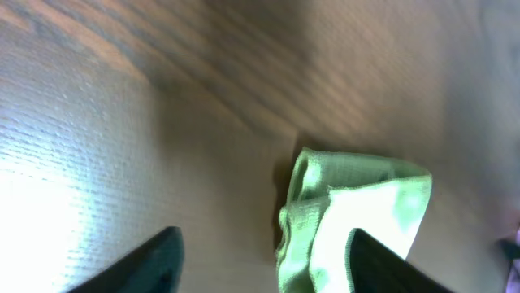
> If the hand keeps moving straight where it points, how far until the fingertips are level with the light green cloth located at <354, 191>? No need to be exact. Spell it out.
three inches
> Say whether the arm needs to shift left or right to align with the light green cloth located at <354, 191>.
right
